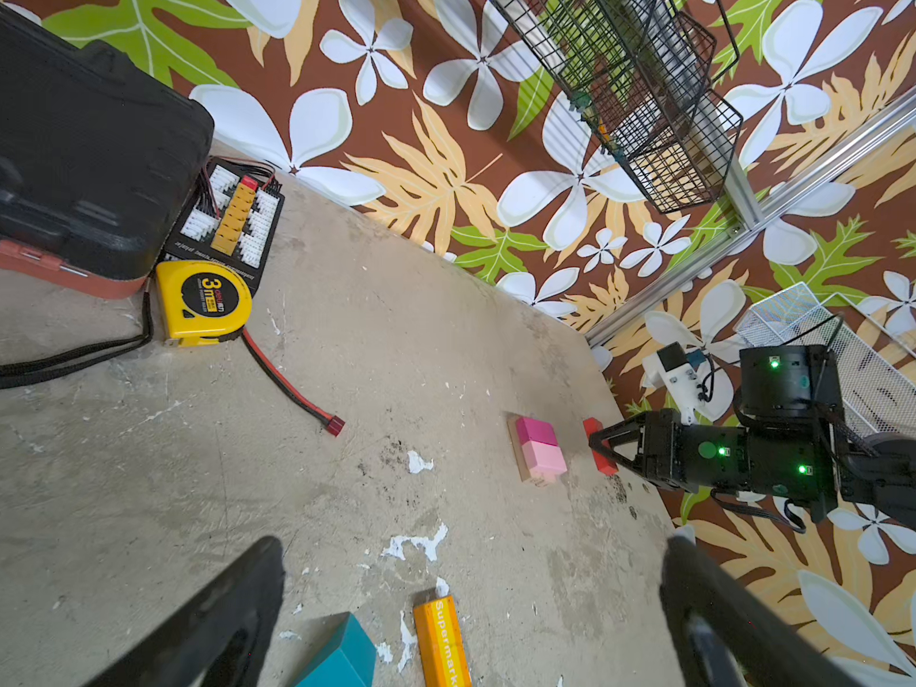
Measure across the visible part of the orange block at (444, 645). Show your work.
Actual size ≈ 3.0 cm
Edge pixels: (420, 651), (461, 642)
Apparent size = √((461 − 420)² + (651 − 642)²) = 42 px
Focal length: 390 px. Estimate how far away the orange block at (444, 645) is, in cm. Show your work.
Distance = focal length × actual size / apparent size = 390 × 3.0 / 42 = 27.9 cm
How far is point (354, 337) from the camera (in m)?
0.395
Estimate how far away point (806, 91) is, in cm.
58.8
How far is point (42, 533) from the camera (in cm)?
18.5
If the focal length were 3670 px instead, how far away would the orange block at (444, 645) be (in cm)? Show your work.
Distance = focal length × actual size / apparent size = 3670 × 3.0 / 42 = 262.1 cm
